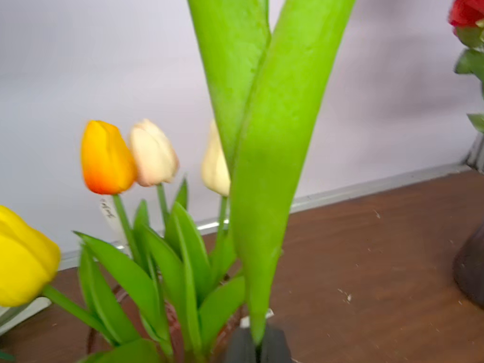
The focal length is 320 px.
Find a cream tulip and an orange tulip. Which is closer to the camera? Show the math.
Cream tulip: at (152, 147), depth ≈ 22.6 cm
Orange tulip: at (108, 161), depth ≈ 19.5 cm
Compare the depths: 19.5 < 22.6
Answer: orange tulip
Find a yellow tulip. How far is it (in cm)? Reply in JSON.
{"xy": [10, 256], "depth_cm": 14.0}
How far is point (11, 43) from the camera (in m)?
0.40
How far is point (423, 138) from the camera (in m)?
0.68
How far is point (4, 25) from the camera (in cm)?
38.5
